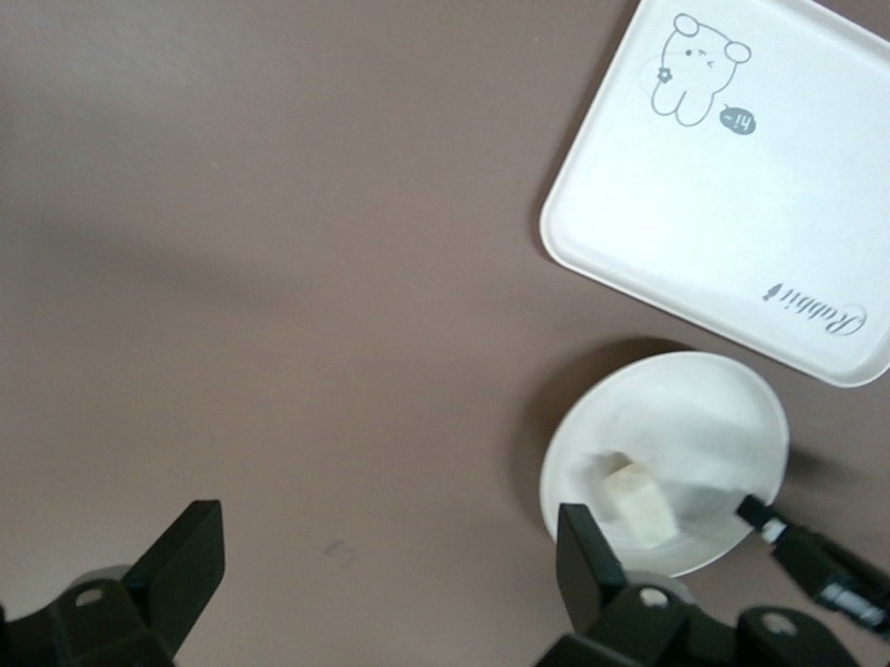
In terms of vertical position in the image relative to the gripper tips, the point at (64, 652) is further down.
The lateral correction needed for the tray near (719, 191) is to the right.
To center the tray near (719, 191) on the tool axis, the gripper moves 222 mm right and 135 mm up.
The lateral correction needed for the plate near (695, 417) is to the right.
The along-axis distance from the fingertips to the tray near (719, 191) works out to 258 mm.
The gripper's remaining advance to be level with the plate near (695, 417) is 288 mm.
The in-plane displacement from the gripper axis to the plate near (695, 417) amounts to 227 mm right and 40 mm down.
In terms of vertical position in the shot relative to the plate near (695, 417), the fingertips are further down.
